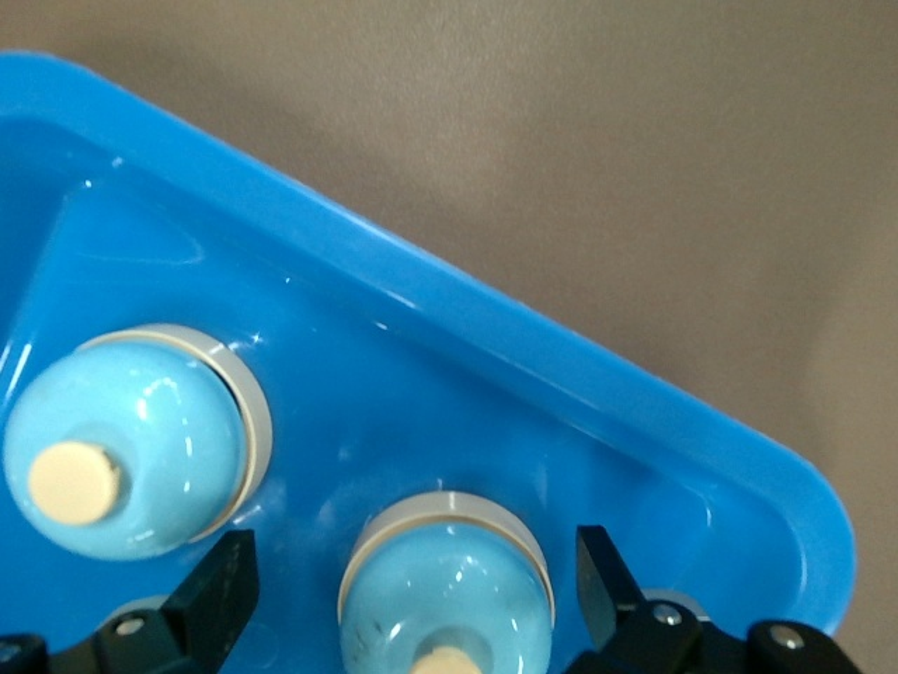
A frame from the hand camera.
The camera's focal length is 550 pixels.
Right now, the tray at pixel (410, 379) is 4.8 cm from the gripper tips.
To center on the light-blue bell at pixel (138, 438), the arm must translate left.
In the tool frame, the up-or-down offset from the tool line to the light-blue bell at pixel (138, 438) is 4.0 cm up.
